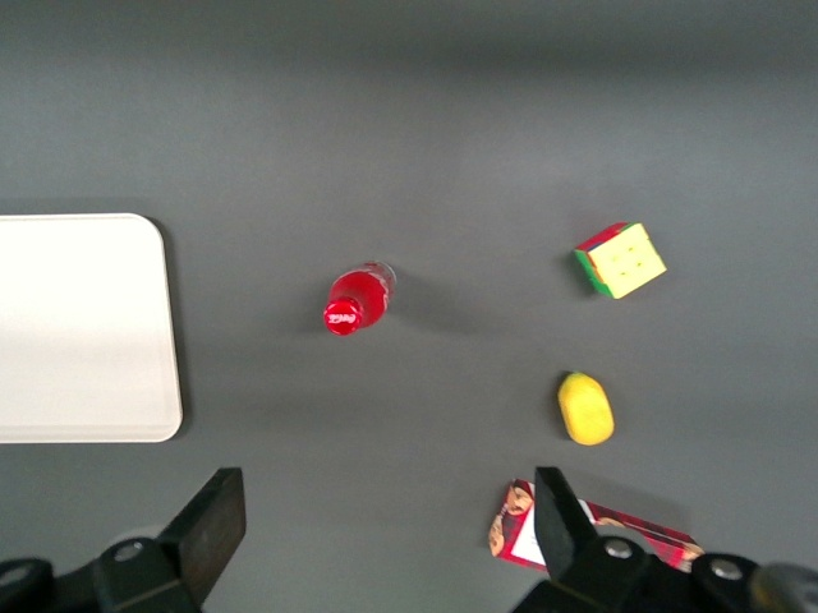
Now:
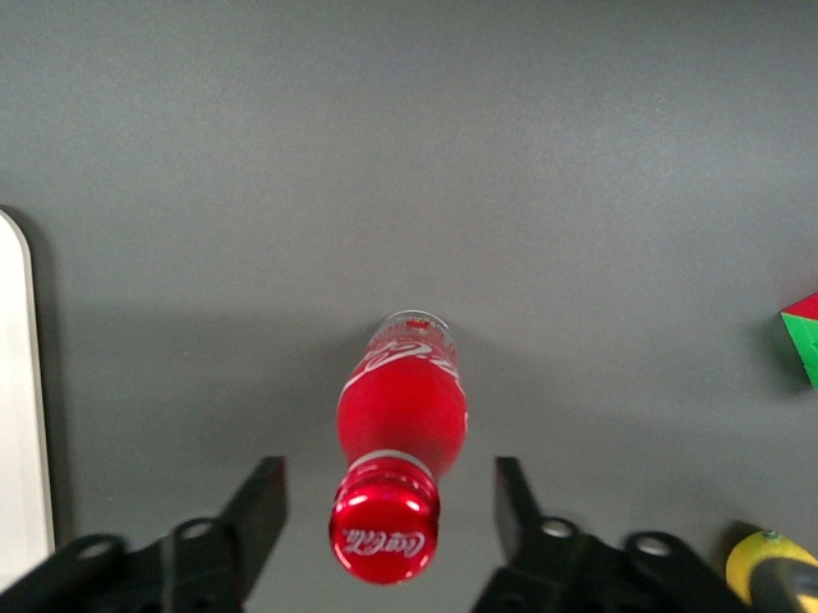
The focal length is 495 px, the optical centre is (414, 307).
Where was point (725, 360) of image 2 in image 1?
[546, 278]
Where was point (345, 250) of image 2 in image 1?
[331, 229]
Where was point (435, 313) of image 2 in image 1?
[383, 260]
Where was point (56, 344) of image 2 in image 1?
[177, 290]
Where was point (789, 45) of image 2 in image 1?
[560, 104]
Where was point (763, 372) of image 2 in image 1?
[569, 283]
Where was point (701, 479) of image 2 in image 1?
[540, 347]
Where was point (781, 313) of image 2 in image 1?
[574, 250]
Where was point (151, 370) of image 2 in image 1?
[229, 302]
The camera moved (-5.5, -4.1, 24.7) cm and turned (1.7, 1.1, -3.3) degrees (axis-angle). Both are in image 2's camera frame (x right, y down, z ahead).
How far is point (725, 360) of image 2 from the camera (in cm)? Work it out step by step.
Match in image 1: (546, 278)
Lens distortion: small
Without the rotation = (546, 278) rotated by (-1.7, -1.1, 3.3) degrees = (537, 300)
Parallax in x = 537 - 725 = -188 px
Pixels from centre = 537 - 414 = 123 px
Depth = (focal length * move right - pixels from centre * move ahead) / parallax = (495 * (-5.5) - 123 * 24.7) / (-188) = (-2722.5 - 3038.1) / (-188) = -5760.6 / (-188) = 30.6 cm
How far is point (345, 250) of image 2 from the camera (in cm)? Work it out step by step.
Match in image 1: (331, 229)
Lens distortion: small
Without the rotation = (331, 229) rotated by (-1.7, -1.1, 3.3) degrees = (326, 239)
Parallax in x = 326 - 345 = -19 px
Pixels from centre = 326 - 414 = -88 px
Depth = (focal length * move right - pixels from centre * move ahead) / parallax = (495 * (-5.5) - (-88) * 24.7) / (-19) = (-2722.5 - (-2173.6)) / (-19) = -548.9 / (-19) = 28.9 cm
